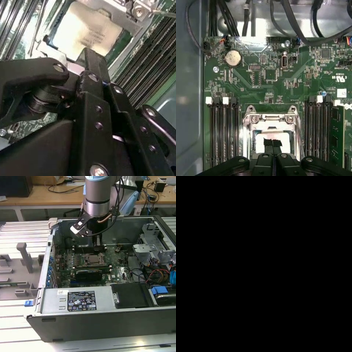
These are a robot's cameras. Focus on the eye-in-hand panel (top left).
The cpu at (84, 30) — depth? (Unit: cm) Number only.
17.5

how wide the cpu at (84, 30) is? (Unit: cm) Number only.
4.4

